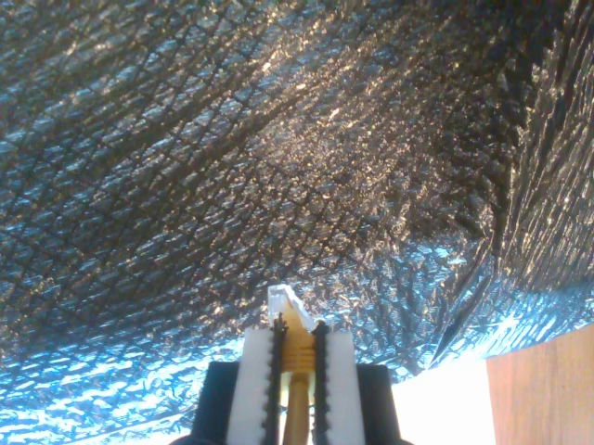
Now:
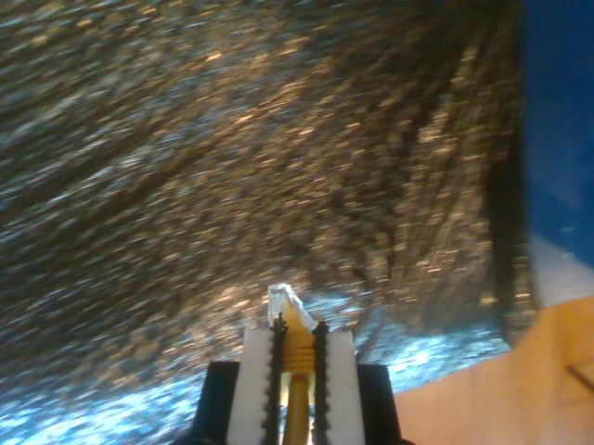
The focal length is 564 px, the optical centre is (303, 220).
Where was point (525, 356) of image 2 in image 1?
out of view
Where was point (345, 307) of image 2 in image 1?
[450, 258]
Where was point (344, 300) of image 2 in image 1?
[449, 251]
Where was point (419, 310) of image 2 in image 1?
[531, 262]
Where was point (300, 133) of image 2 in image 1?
[399, 76]
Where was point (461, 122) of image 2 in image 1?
[574, 58]
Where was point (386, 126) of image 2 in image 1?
[492, 64]
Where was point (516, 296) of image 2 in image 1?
out of view
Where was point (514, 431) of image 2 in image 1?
out of view
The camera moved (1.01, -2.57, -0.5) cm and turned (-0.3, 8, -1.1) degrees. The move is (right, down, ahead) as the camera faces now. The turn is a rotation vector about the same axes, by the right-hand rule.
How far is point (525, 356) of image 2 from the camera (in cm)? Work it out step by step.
Same point in image 1: out of view, so can't triangulate
Depth ≈ 144.6 cm
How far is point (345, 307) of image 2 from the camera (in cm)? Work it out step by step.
Same point in image 1: (450, 258)
Lens distortion: small
Corrected for the turn = (450, 258) rotated by (0.3, -8, 1.1) degrees = (368, 256)
Parallax in y = 256 - 307 = -51 px
Pixels from centre = 256 - 220 = 36 px
Depth = (focal length × move down - pixels from centre × move ahead) / parallax = (564 × (-2.57) - 36 × (-0.5)) / (-51) = (-1449.48 - (-18)) / (-51) = -1431.48 / (-51) = 28.1 cm
